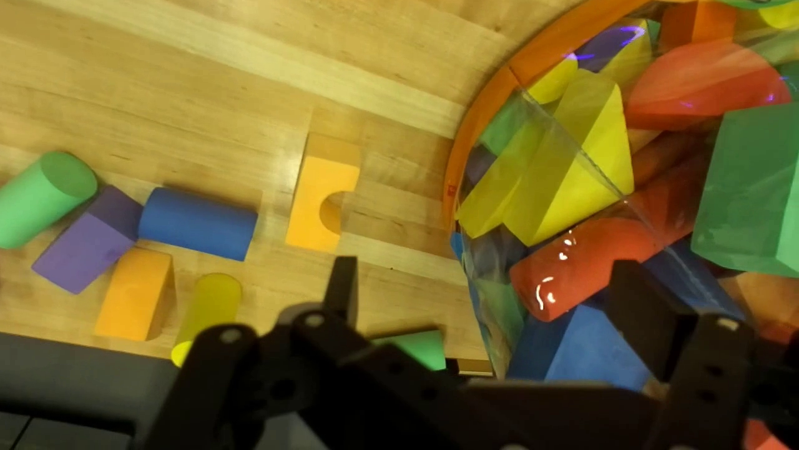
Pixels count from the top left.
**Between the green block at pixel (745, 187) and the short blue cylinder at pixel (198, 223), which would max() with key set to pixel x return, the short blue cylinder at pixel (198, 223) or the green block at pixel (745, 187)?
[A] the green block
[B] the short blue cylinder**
A

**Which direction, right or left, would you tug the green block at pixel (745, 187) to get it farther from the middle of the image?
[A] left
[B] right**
B

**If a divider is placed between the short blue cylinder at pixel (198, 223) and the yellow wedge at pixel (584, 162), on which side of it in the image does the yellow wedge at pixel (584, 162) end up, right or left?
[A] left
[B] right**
B

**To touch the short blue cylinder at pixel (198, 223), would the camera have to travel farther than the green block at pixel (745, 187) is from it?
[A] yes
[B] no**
A

